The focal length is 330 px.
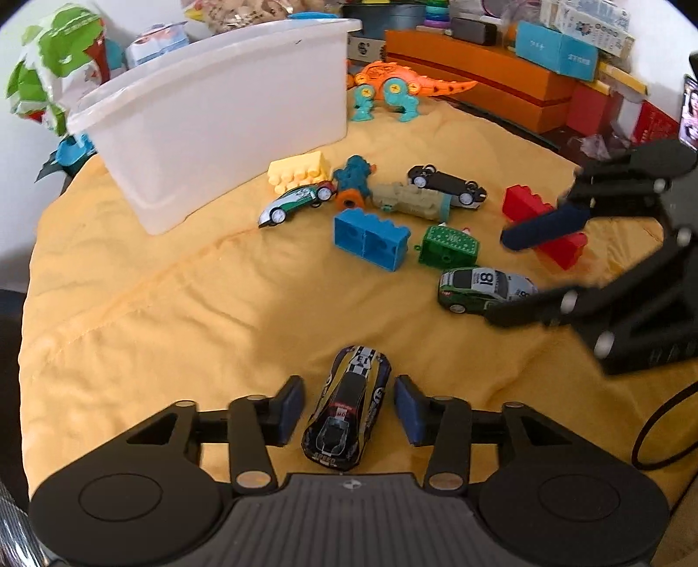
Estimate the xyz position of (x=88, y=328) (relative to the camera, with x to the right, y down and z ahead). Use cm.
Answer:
(-19.8, 1.3, 19.2)

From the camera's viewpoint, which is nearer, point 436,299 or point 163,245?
point 436,299

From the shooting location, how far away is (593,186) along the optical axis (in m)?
0.130

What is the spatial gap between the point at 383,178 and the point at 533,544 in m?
0.272

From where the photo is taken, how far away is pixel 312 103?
0.263 meters

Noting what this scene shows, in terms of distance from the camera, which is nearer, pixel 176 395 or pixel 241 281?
pixel 176 395

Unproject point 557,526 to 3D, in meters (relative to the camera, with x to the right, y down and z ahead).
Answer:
(0.038, 0.039, 0.041)

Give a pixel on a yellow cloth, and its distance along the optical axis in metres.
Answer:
(153,327), 0.190 metres

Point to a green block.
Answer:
(447, 247)

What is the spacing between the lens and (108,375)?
17.1cm

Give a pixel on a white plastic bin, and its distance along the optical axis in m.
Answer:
(218,118), 0.214 m

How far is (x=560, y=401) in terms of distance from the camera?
0.143 metres

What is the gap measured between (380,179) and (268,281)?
0.135m

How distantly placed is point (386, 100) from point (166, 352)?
1.110 ft

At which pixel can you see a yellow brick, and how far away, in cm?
(299, 172), 24.3 cm

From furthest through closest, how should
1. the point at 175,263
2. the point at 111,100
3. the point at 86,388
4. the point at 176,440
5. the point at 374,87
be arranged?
the point at 374,87 → the point at 175,263 → the point at 86,388 → the point at 111,100 → the point at 176,440

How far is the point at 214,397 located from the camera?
0.162 meters

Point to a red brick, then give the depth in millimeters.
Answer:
[563,251], 187 millimeters

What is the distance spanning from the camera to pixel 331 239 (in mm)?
226

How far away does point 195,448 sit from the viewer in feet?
0.245

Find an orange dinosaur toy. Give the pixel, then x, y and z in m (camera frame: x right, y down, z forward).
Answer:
(393, 90), at (0.050, -0.248, 0.305)

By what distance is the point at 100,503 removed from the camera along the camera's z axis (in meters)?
0.041

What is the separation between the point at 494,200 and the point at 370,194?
0.101m
